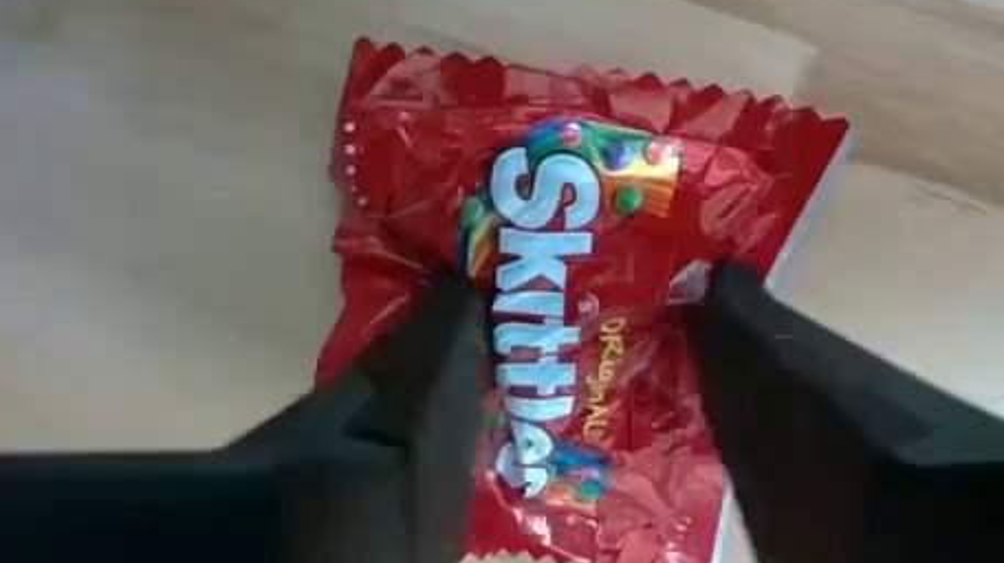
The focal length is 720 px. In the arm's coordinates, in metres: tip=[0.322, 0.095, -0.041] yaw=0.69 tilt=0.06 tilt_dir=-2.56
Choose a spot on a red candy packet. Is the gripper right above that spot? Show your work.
Red candy packet: pixel (577, 181)
Going straight down, the gripper lands at: (612, 309)
Gap right in the image ≈ -0.005 m
Gap up in the image ≈ 0.022 m
Image right, in the arm's axes = (cos(yaw), sin(yaw)) = (cos(0.69), sin(0.69)) = (0.771, 0.637)
Image up, in the arm's axes = (-sin(yaw), cos(yaw)) = (-0.637, 0.771)
Move = gap right × image right + gap up × image up = -0.005 × (0.771, 0.637) + 0.022 × (-0.637, 0.771) = (-0.018, 0.014) m
Target = tip + move = (0.322, 0.095) + (-0.018, 0.014) = (0.304, 0.109) m
Distance to move = √((-0.018)² + 0.014²) = 0.023 m
Lined up (within 0.02 m)? 0.023 ≥ 0.02, so no
